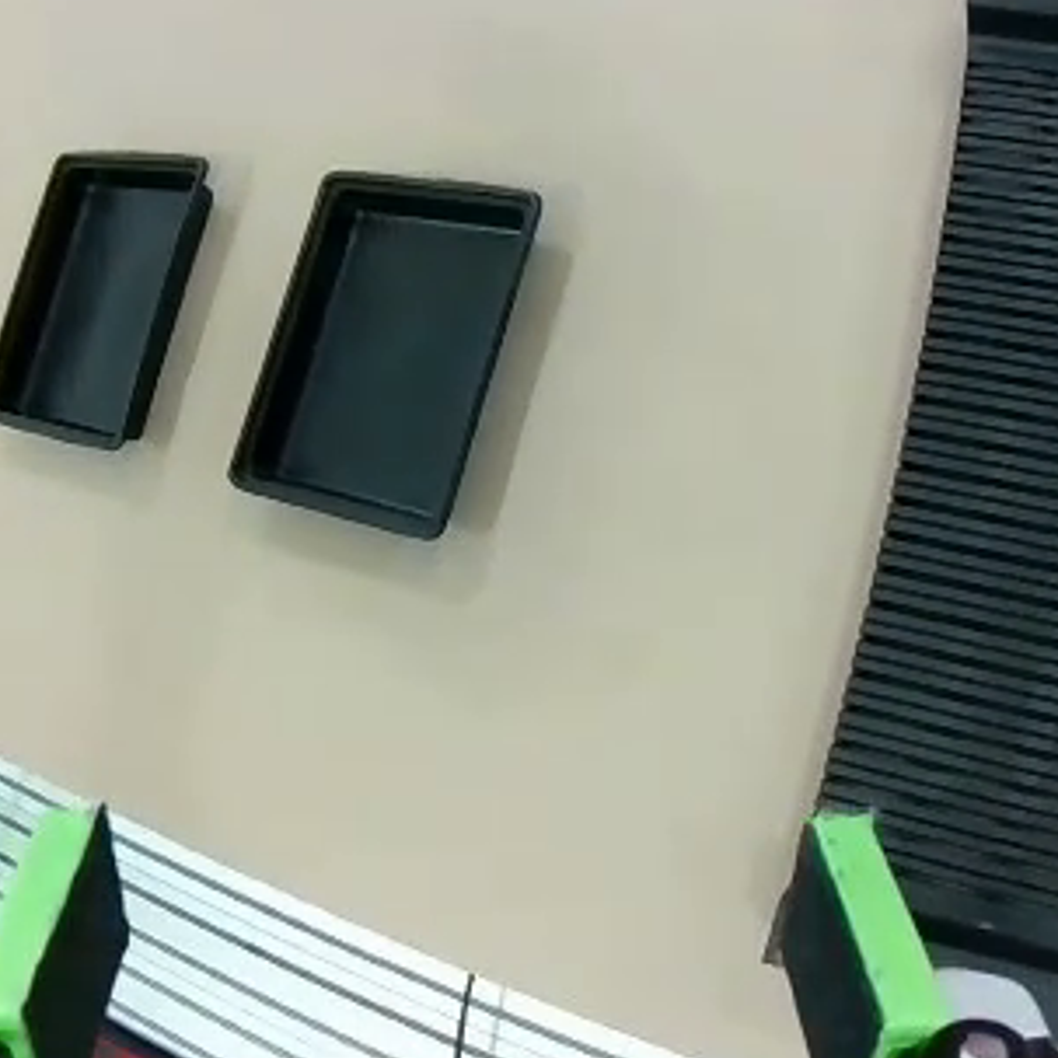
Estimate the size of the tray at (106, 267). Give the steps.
Real size ≈ 19.0 cm
Edges: (55, 433), (139, 155)
Size in pixels = √((139 − 55)² + (433 − 155)²) = 290 px
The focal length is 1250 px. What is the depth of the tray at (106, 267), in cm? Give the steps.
Distance from the camera = focal length × real size / size in pixels = 1250 × 19.0 / 290 = 81.9 cm
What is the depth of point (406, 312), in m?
0.692
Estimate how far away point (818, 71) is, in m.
0.612
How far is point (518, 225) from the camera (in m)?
0.662
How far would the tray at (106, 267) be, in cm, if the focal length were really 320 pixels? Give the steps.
Distance from the camera = focal length × real size / size in pixels = 320 × 19.0 / 290 = 21.0 cm
